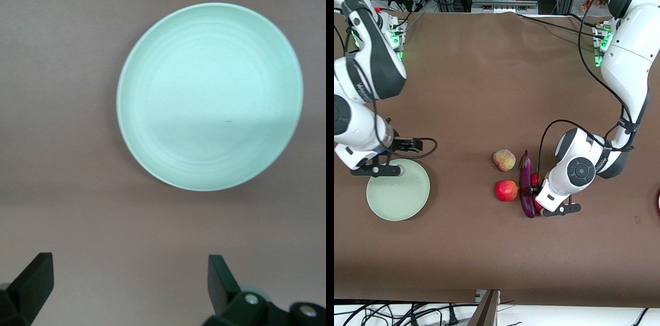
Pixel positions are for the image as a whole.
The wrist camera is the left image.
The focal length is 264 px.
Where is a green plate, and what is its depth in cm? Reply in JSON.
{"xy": [210, 95], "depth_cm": 34.0}
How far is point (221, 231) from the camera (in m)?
0.404
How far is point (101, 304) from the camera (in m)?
0.450
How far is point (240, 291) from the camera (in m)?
0.115
